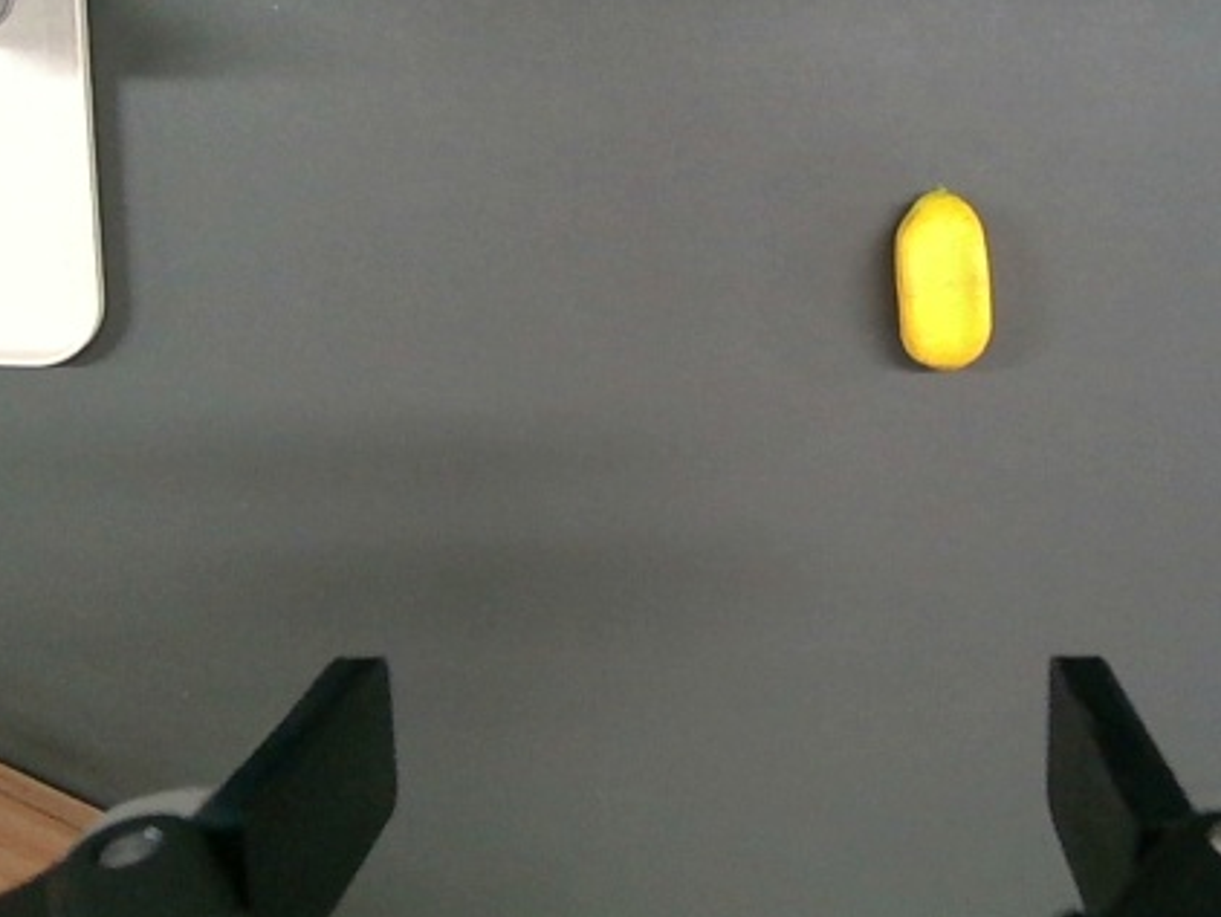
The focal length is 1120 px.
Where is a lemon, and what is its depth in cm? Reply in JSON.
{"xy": [944, 279], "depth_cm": 53.1}
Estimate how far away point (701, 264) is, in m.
0.57
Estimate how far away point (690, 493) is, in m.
0.59
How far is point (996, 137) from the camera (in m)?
0.57
